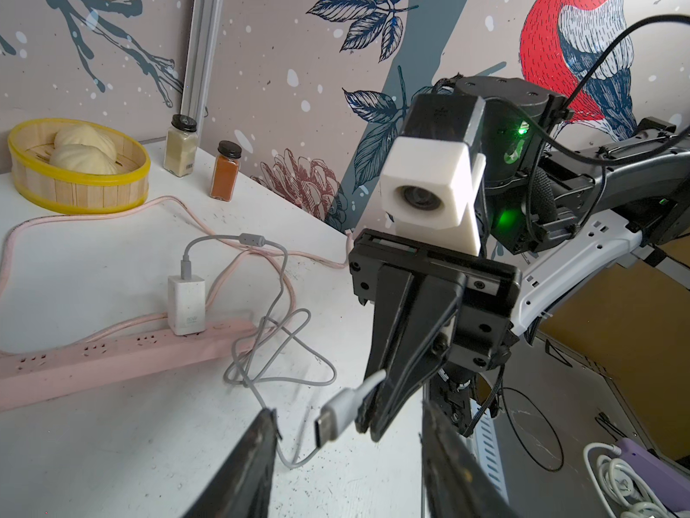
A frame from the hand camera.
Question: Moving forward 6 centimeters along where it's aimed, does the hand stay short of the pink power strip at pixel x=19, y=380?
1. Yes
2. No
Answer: 1

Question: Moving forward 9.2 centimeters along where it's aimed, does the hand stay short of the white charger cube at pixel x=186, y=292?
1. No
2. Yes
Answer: 2

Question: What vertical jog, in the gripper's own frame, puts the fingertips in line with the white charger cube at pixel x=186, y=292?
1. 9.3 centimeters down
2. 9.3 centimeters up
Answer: 1

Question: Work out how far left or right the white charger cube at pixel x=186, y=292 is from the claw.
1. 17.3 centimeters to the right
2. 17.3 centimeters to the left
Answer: 2

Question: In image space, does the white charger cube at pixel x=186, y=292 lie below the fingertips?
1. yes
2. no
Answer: 2

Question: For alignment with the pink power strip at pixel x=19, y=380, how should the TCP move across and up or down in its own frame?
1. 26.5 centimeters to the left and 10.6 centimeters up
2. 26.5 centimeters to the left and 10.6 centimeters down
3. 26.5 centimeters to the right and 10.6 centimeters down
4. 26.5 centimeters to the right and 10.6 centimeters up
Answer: 2

